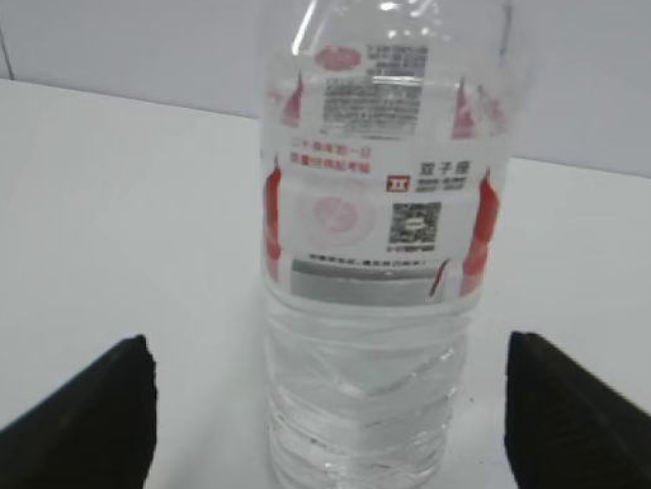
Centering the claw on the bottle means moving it 5.2cm to the right and 1.0cm up.
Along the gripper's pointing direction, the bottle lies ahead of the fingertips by 33.5cm.
